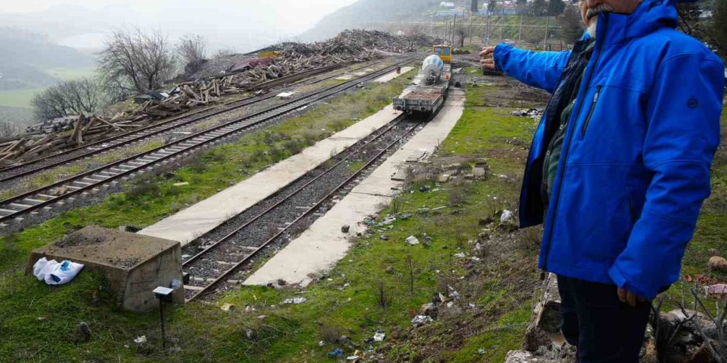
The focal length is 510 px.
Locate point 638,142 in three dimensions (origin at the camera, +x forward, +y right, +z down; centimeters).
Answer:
(217, 115, -16)

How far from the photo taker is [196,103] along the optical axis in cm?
2318

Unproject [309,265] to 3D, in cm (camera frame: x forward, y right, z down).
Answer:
(911, -95, 150)

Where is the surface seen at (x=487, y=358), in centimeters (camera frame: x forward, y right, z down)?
(515, 122, 176)

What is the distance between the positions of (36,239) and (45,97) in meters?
37.0

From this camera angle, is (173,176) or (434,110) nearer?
(173,176)

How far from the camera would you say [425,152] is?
17.4 m

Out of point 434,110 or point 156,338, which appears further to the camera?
point 434,110

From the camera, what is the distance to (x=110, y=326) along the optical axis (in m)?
5.55

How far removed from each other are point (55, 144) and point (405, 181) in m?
11.1

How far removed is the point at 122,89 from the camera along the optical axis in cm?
3477

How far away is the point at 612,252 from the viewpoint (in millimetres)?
2282

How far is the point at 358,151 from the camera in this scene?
17300mm

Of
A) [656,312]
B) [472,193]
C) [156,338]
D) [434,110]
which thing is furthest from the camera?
[434,110]

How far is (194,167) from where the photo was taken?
1423 cm

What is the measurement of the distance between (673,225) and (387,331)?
5297 millimetres

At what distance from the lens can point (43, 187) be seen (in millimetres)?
12005

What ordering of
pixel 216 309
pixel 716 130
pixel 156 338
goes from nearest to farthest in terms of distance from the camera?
pixel 716 130 → pixel 156 338 → pixel 216 309

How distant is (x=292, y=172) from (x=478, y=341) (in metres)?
9.77

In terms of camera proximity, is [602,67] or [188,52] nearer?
[602,67]

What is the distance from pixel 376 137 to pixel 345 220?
8.72 meters

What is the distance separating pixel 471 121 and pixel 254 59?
62.2ft

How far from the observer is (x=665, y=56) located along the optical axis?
2118 millimetres
